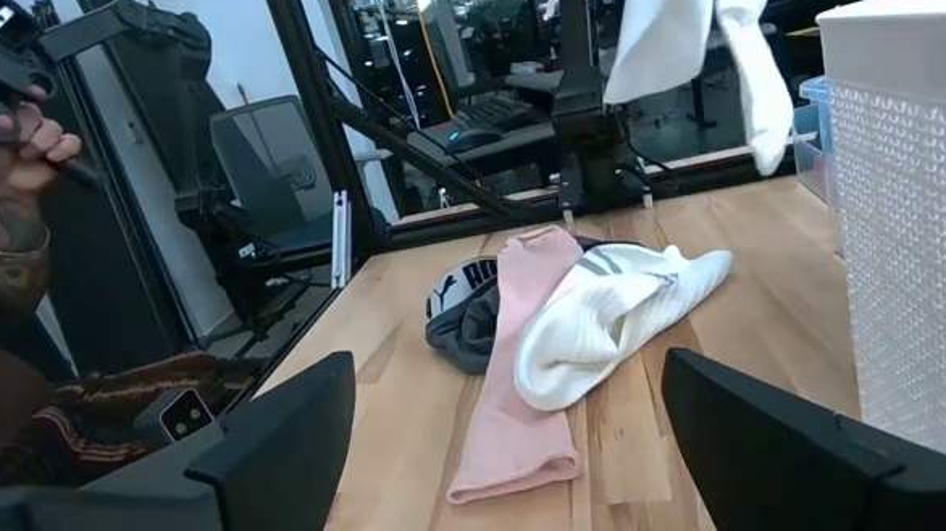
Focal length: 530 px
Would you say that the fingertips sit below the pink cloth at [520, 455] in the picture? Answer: No
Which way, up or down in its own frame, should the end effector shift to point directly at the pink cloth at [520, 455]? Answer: Down
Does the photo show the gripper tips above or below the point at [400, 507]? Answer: Above
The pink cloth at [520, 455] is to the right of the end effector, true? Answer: Yes
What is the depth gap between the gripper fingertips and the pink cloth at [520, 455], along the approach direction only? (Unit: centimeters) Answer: 17.5 cm
